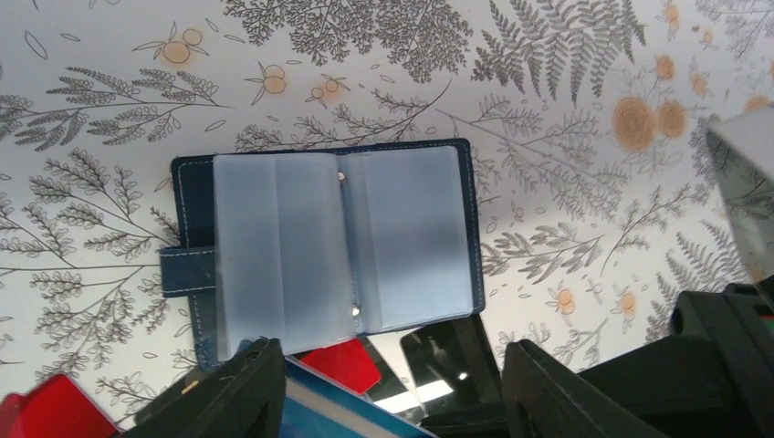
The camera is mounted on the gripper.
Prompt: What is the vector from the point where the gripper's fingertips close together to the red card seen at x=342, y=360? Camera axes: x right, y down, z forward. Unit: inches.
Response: [-1.1, 1.7, 4.7]

